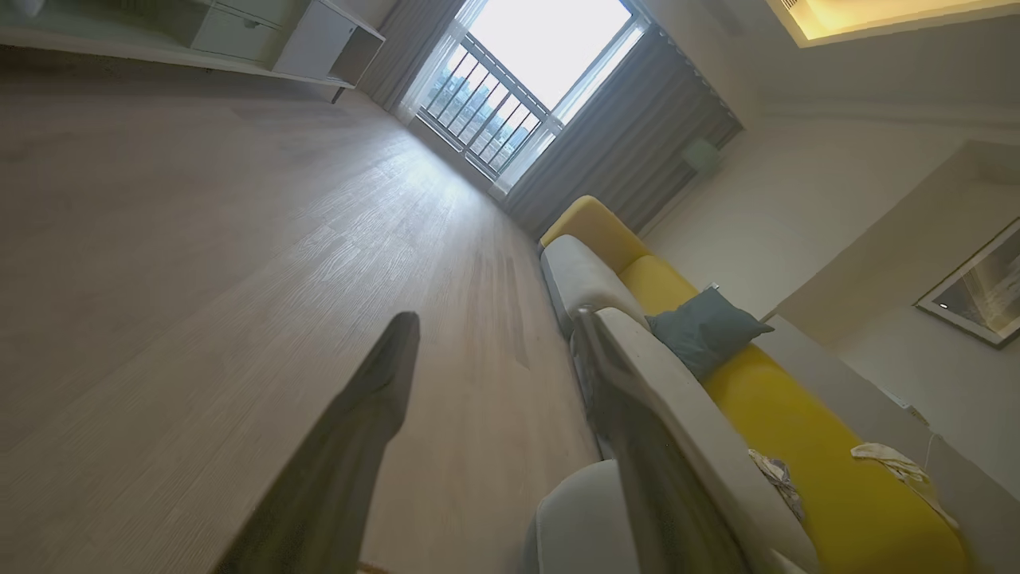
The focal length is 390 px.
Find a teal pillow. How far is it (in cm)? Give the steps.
Pixel: (706, 329)
Edge pixels: (689, 300), (731, 356)
Apparent size = sqrt((731 - 689)^2 + (356 - 300)^2) = 70 px
Physical size: about 37.3 cm
Distance from the camera = focal length * physical size / apparent size = 390 * 37.3 / 70 = 207.8 cm
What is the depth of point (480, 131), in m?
3.77
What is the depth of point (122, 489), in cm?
46.0
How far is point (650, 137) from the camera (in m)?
3.72
